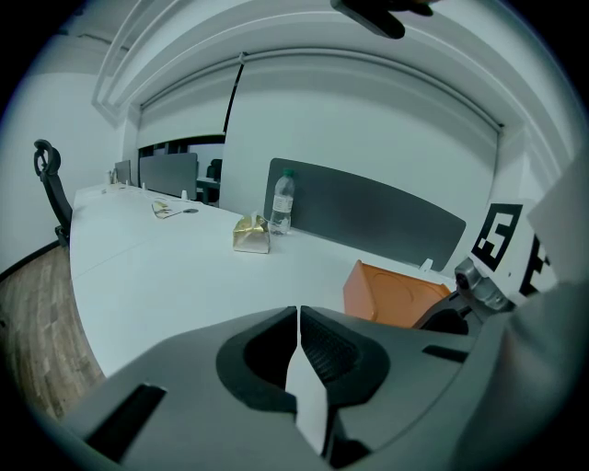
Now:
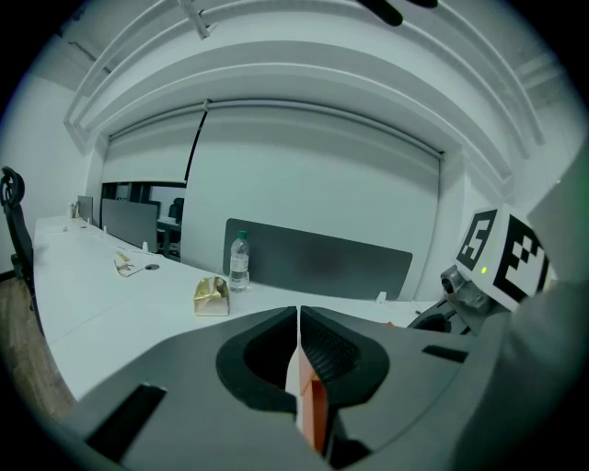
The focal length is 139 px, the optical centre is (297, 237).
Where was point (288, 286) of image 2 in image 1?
[331, 237]
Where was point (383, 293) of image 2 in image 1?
[429, 261]
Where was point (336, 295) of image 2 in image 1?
[380, 254]
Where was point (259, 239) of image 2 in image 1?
[306, 181]
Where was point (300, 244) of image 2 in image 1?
[350, 189]
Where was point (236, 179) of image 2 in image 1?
[279, 127]
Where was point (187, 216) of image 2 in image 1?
[226, 167]
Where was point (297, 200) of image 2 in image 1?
[345, 150]
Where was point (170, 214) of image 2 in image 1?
[208, 175]
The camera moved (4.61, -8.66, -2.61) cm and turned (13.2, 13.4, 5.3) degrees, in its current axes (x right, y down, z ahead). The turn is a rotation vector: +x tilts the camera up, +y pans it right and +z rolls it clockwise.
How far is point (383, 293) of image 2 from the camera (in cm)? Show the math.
In image 1: (429, 261)
Lens distortion: too large to triangulate
Depth: about 53.4 cm
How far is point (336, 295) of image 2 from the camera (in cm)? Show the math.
In image 1: (380, 254)
Lens distortion: too large to triangulate
Depth: about 54.8 cm
